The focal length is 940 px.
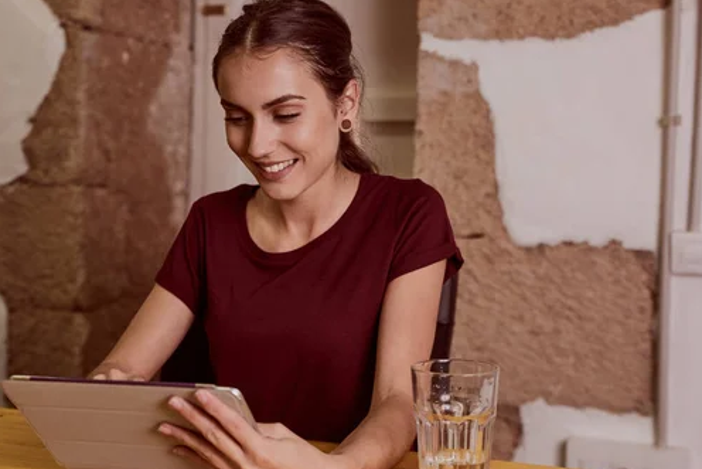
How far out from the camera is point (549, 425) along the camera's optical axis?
2016 millimetres

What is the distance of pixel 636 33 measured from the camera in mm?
1912

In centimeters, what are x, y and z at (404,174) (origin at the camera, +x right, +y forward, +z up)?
(14, 240, 15)

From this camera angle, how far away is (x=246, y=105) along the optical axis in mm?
1387

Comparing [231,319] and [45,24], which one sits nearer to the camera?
[231,319]

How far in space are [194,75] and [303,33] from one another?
1272 millimetres

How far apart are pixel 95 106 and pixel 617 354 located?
1349 mm

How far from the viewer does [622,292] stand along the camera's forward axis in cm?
195

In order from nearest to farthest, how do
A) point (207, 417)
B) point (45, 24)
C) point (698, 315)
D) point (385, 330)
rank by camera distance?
point (207, 417), point (385, 330), point (698, 315), point (45, 24)

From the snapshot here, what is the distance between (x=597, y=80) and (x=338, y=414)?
3.03 ft

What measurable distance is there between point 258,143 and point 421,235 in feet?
0.94

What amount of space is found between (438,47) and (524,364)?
0.71m

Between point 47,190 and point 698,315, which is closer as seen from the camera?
point 698,315

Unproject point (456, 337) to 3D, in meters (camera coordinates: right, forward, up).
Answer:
(0.23, 2.05, -0.23)

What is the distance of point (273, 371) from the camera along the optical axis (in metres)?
1.48

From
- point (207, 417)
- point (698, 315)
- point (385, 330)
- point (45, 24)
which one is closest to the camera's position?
point (207, 417)

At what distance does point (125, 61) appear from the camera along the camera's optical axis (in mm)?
2403

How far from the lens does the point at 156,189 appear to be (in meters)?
2.56

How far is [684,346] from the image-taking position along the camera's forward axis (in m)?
1.91

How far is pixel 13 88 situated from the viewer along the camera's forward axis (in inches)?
91.0

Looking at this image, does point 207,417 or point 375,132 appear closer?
point 207,417

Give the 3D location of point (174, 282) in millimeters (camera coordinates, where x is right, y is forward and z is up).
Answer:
(-289, 1550, -79)

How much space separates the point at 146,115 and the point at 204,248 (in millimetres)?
1033
